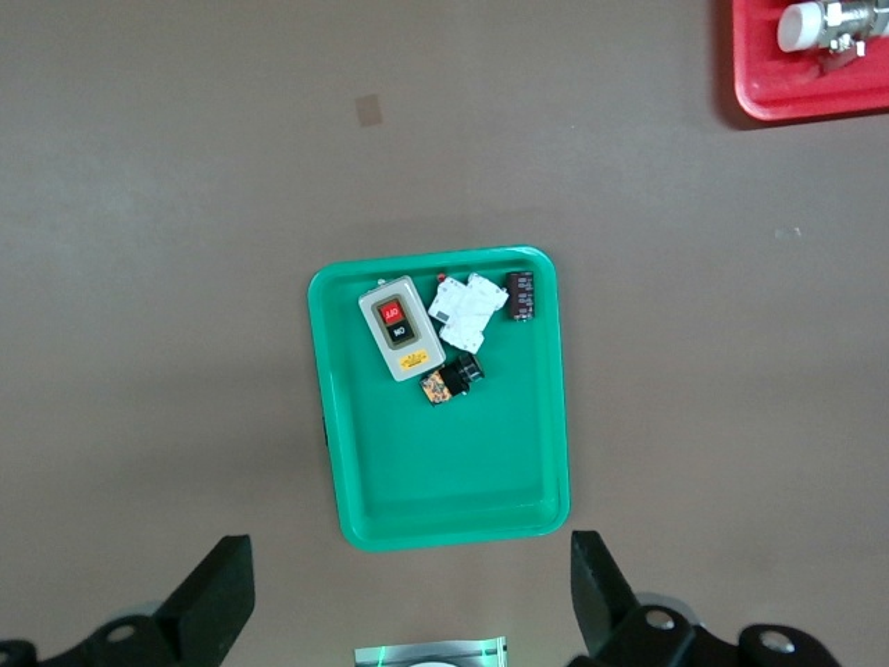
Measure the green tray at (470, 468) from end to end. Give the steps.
True size ≈ 32.9 cm
Edge pixels: (428, 255), (458, 542)
Size in pixels = √((458 - 428)² + (542 - 255)²) = 289 px
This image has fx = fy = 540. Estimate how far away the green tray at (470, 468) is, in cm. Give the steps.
Distance from the camera = focal length × true size / size in pixels = 540 × 32.9 / 289 = 61.5 cm
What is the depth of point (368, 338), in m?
0.594
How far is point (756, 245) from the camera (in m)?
0.586
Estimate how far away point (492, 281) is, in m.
0.576
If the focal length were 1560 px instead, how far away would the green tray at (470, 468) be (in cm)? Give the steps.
Distance from the camera = focal length × true size / size in pixels = 1560 × 32.9 / 289 = 177.6 cm
